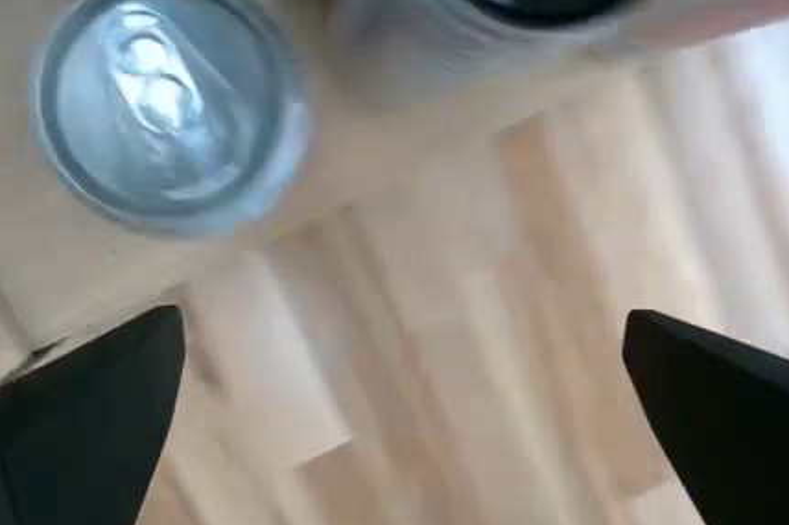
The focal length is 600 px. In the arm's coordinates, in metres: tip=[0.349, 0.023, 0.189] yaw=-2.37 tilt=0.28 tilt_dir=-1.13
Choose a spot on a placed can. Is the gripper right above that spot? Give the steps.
Placed can: at (170, 105)
Going straight down, the gripper lands at: (348, 227)
Error right in the image ≈ -0.051 m
Error up in the image ≈ 0.042 m
Image right, in the arm's axes = (cos(yaw), sin(yaw)) = (cos(-2.37), sin(-2.37)) = (-0.717, -0.697)
Image up, in the arm's axes = (-sin(yaw), cos(yaw)) = (0.697, -0.717)
Move = error right × image right + error up × image up = -0.051 × (-0.717, -0.697) + 0.042 × (0.697, -0.717) = (0.066, 0.005) m
New position = tip + move = (0.349, 0.023) + (0.066, 0.005) = (0.415, 0.028) m
Distance to move = √(0.066² + 0.005²) = 0.066 m
Lined up (within 0.02 m)? 0.066 ≥ 0.02, so no
